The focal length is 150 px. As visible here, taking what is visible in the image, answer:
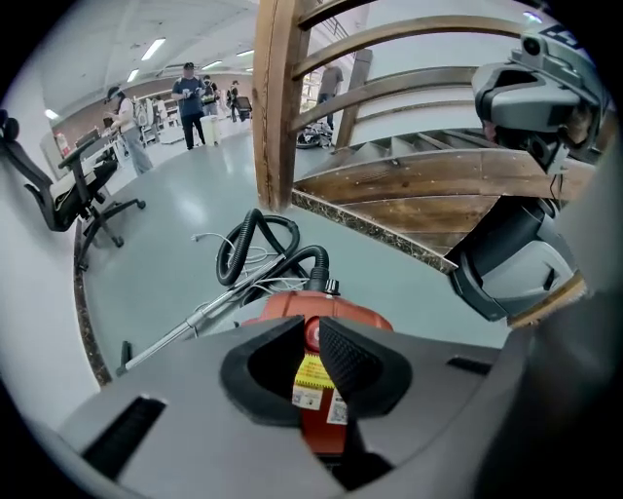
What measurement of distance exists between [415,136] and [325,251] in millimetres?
1733

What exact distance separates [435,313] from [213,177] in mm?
1784

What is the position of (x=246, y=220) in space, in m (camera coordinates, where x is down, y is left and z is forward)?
(-0.074, 0.188, 0.404)

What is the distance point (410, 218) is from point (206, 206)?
1198mm

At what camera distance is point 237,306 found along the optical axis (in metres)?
0.508

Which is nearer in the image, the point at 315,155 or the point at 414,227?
the point at 414,227

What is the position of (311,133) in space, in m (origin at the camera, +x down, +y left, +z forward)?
(-1.579, 0.007, 1.758)

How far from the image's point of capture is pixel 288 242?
737mm

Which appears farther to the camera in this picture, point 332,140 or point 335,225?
point 332,140

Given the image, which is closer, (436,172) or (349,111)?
(436,172)

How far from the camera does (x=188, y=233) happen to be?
2.195 ft

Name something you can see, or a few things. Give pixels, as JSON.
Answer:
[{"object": "office chair", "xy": [68, 195]}]

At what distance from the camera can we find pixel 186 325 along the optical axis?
37.2 centimetres

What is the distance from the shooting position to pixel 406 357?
4.7 centimetres

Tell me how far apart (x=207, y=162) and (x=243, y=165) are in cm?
47.5

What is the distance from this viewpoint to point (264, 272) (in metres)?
0.556

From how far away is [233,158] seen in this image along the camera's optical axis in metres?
1.337

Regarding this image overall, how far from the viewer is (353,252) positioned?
0.752 m
